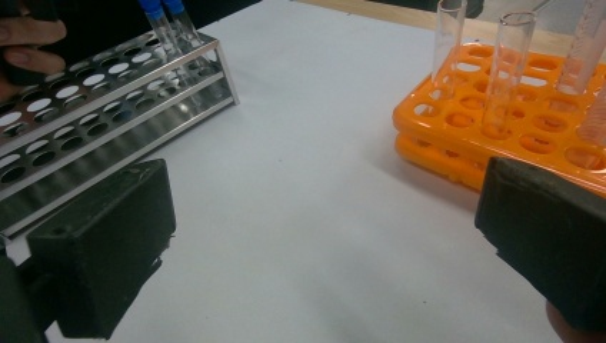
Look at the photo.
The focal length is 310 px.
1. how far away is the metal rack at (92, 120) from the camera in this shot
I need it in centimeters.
28.0
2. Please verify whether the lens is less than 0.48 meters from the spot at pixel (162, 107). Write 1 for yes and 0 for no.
1
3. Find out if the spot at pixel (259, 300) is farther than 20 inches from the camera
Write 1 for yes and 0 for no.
0
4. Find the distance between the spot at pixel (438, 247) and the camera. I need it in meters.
0.194
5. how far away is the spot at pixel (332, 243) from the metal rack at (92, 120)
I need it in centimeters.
24.2
